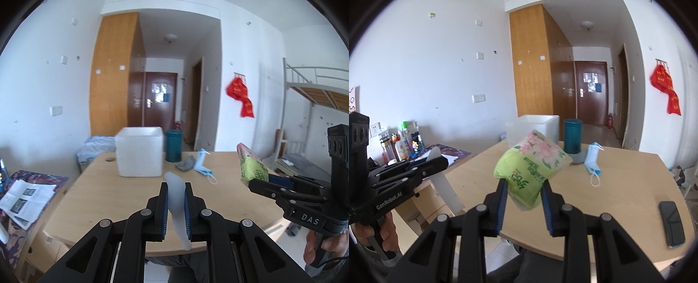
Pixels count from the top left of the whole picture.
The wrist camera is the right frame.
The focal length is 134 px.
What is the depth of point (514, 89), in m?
1.909
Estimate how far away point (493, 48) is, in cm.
135.0
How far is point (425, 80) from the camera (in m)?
0.784
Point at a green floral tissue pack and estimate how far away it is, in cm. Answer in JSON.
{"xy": [531, 168], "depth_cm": 11.4}
